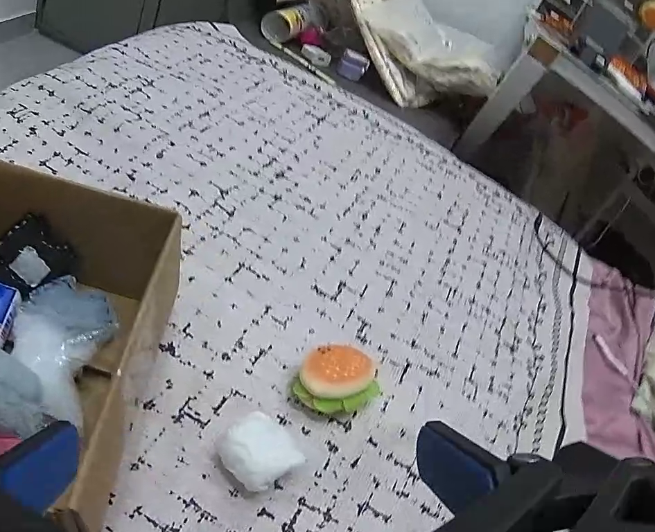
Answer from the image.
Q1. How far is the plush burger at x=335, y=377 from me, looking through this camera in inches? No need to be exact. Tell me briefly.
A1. Depth: 13 in.

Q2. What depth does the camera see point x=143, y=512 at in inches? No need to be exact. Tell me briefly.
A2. 10 in or so.

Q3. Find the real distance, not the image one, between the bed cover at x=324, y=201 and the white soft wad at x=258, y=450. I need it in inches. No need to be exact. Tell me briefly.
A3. Roughly 12 in.

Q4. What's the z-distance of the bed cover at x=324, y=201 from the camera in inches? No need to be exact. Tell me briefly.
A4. 21 in or so.

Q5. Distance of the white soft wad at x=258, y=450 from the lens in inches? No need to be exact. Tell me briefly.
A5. Its depth is about 11 in.

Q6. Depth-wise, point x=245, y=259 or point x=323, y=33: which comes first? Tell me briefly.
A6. Pretty sure it's point x=245, y=259.

